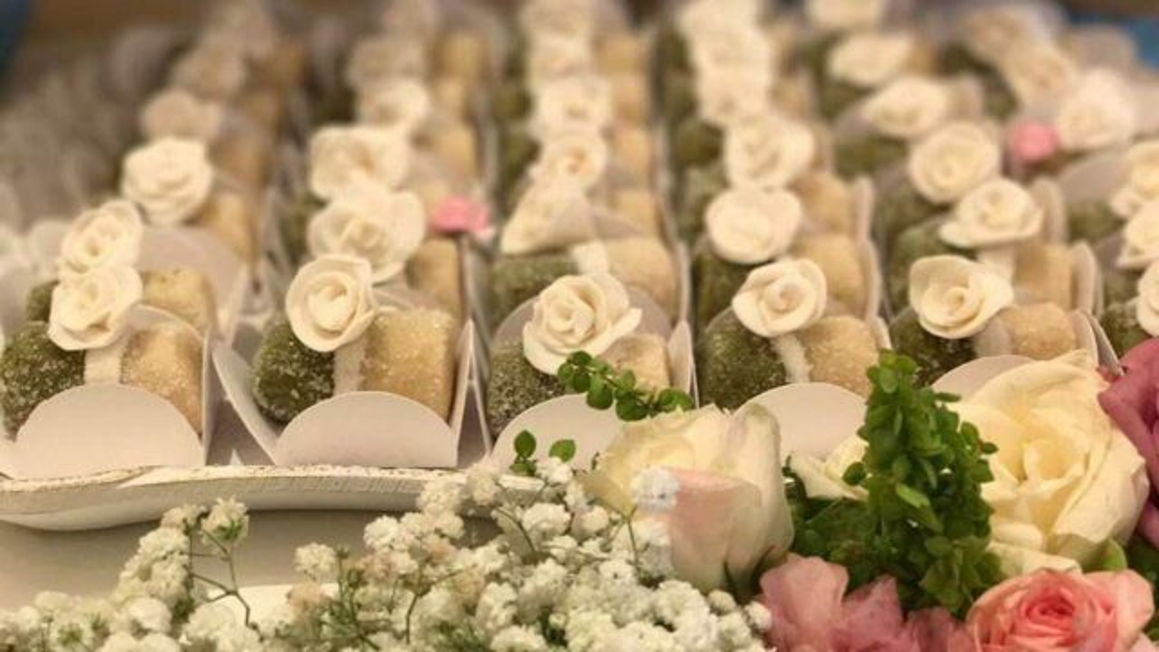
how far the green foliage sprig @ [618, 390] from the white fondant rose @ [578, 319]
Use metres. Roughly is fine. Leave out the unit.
0.08

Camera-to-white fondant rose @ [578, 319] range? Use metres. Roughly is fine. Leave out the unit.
0.61

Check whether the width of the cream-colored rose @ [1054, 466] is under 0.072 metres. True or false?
true

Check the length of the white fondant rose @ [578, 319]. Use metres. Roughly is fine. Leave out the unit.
0.03

